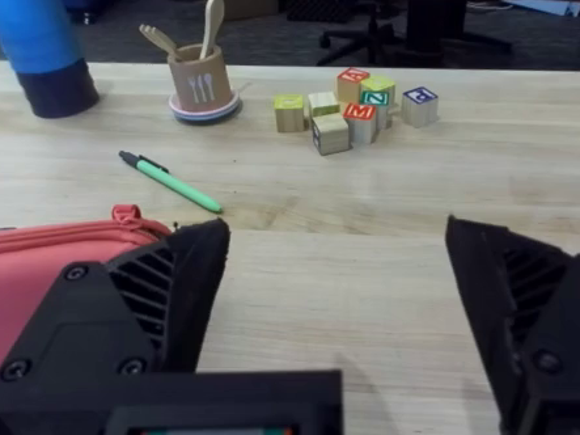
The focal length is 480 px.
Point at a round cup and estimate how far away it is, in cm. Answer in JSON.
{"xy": [202, 81], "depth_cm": 51.1}
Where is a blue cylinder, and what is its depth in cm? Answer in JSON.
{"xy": [21, 0], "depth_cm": 47.9}
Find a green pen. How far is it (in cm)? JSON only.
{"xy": [143, 164], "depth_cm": 46.7}
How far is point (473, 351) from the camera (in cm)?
31.6
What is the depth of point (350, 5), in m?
3.034
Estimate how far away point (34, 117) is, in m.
0.556
